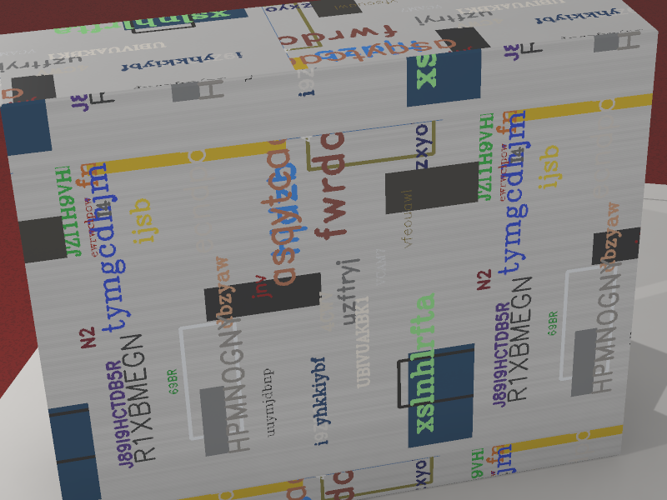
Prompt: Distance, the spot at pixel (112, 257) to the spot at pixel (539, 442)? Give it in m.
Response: Looks like 0.173 metres.

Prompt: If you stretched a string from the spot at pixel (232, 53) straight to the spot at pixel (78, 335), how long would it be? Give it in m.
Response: 0.100 metres or so.

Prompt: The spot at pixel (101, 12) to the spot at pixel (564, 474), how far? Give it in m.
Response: Roughly 1.505 metres.

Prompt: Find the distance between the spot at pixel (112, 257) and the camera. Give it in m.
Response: Around 0.437 metres.

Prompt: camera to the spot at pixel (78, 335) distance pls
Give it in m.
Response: 0.448 metres, roughly.

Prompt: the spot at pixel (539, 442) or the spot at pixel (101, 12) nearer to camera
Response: the spot at pixel (539, 442)

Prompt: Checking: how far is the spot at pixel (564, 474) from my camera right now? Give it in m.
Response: That's 0.516 metres.

